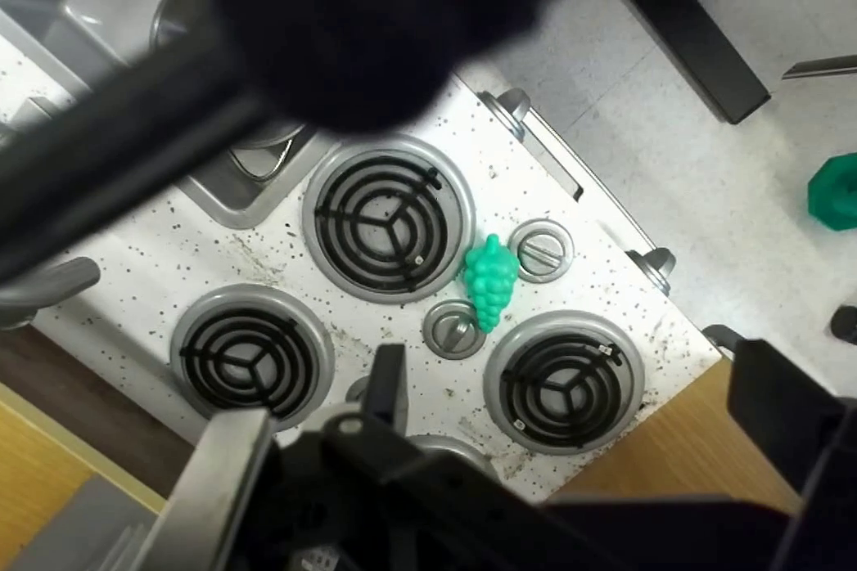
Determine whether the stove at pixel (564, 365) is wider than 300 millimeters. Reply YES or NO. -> NO.
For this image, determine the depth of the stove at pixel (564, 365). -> About 487 millimeters.
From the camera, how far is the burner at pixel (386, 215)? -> About 465 millimeters.
